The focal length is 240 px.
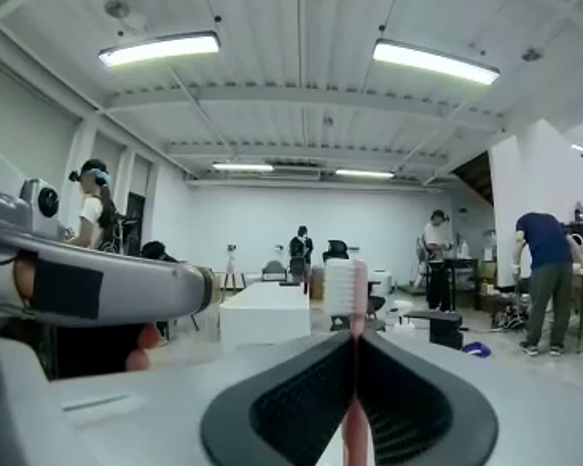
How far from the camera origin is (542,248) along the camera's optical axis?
1.373 meters

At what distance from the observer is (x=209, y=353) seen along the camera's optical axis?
2.458m

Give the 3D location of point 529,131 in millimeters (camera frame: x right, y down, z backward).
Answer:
(2969, -1339, -1938)

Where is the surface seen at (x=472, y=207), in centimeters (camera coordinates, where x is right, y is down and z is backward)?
(384.1, -53.3, -417.6)

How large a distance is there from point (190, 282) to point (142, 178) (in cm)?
549.8

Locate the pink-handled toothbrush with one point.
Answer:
[351, 457]

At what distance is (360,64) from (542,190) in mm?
2712

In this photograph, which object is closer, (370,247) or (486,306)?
(486,306)

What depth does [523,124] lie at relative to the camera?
77.73 inches

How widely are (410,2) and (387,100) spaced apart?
134.6cm

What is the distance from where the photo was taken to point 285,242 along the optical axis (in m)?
4.933

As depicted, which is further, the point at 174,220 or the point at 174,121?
the point at 174,220

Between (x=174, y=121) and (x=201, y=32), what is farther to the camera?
(x=174, y=121)

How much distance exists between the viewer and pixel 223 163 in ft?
15.940

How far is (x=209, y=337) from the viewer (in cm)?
291.4

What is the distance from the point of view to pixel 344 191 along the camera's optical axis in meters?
4.716

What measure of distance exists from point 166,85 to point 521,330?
5391 mm

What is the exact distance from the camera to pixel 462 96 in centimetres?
217.0
